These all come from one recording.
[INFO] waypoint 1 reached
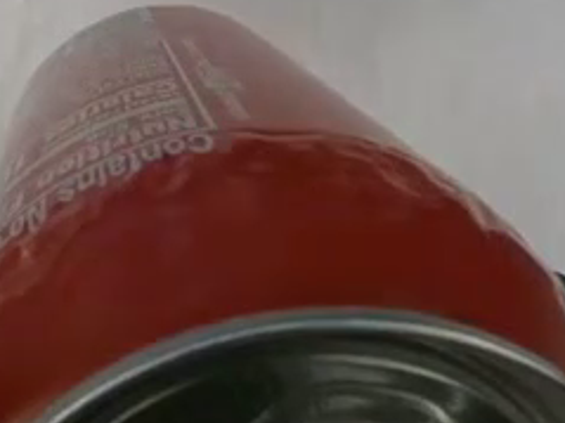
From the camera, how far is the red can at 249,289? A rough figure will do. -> around 6 centimetres
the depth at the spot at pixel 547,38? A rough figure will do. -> around 25 centimetres
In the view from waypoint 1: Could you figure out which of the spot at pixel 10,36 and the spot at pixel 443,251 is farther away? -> the spot at pixel 10,36
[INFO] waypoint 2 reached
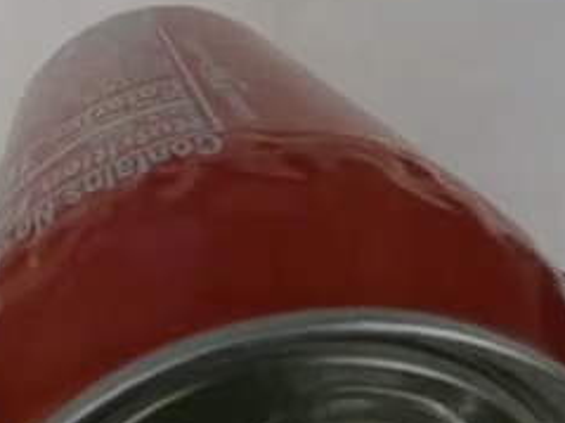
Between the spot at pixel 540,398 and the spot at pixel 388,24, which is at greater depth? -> the spot at pixel 388,24
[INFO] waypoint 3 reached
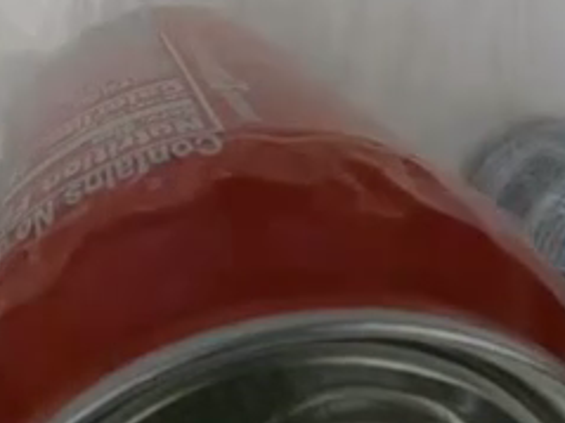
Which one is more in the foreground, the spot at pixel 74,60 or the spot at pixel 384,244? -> the spot at pixel 384,244
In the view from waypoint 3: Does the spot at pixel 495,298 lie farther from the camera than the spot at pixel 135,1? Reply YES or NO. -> NO
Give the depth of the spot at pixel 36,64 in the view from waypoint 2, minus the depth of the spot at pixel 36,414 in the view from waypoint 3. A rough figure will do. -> 13 centimetres
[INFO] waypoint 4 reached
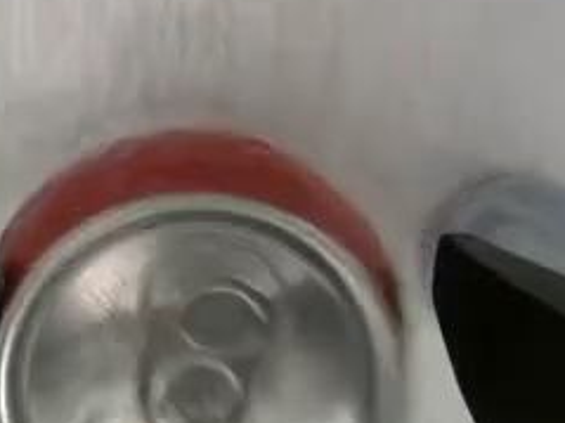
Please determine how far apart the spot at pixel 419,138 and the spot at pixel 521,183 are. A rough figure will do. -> around 3 centimetres
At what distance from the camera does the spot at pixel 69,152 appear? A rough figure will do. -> around 20 centimetres
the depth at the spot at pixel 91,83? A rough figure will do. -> around 20 centimetres
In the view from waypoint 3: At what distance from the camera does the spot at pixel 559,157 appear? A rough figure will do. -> around 18 centimetres
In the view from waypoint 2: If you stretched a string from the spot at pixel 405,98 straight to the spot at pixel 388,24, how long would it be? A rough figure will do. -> around 2 centimetres
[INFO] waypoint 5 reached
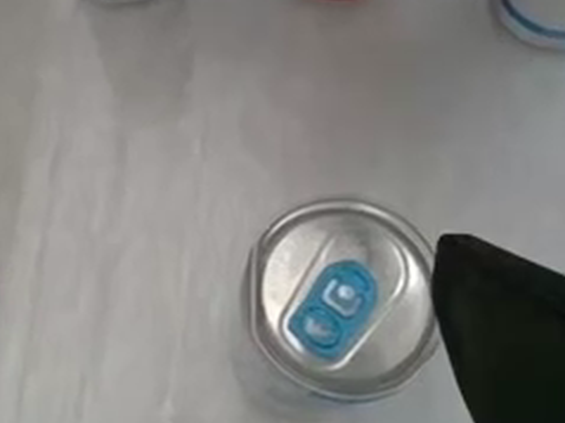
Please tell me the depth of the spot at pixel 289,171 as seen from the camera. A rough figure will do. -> around 35 centimetres
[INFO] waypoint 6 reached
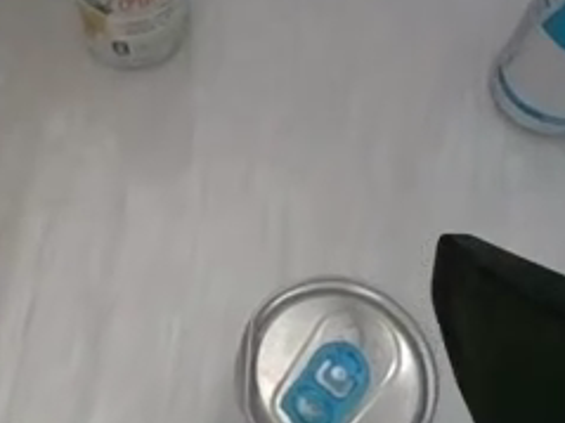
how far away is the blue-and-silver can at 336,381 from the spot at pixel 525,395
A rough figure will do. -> around 12 centimetres
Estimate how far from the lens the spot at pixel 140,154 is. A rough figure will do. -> around 37 centimetres
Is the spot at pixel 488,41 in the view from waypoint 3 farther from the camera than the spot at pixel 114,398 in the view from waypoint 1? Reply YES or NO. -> YES
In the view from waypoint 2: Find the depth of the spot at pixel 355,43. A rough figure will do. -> around 20 centimetres
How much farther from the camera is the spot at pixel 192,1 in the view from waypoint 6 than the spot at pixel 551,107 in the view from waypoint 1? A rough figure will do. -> 15 centimetres
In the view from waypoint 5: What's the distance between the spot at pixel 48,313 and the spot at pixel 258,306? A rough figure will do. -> around 16 centimetres
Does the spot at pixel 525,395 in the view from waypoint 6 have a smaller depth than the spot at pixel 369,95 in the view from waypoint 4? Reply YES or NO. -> YES
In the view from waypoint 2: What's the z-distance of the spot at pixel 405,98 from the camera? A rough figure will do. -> around 21 centimetres
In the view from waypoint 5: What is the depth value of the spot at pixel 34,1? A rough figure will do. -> around 37 centimetres
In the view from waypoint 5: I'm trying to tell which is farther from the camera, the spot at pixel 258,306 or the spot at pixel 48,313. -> the spot at pixel 48,313
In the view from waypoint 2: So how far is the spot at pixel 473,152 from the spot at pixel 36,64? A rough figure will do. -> around 12 centimetres
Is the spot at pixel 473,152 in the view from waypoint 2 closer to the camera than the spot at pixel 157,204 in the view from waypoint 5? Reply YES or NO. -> YES
